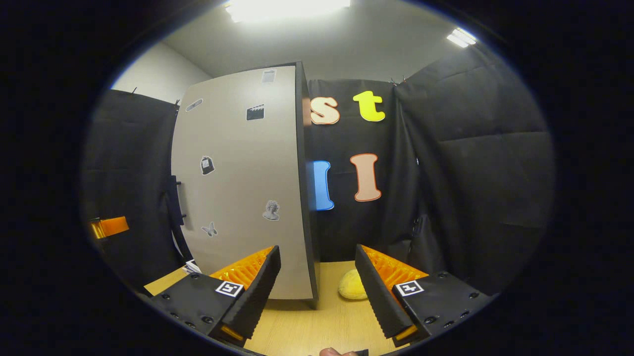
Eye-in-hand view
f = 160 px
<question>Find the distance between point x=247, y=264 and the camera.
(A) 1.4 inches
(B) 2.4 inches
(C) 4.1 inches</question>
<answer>C</answer>
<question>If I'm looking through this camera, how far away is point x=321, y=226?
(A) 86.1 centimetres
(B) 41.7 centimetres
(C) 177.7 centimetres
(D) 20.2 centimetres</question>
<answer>A</answer>
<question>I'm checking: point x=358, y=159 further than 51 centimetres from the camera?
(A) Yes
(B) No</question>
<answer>A</answer>
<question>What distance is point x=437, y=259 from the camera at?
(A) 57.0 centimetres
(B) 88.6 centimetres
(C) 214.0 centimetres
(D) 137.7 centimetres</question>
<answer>A</answer>
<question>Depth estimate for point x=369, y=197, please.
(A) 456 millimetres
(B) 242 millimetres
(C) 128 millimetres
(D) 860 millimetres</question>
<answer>D</answer>
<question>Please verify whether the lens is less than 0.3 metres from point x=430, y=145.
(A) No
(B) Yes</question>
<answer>A</answer>
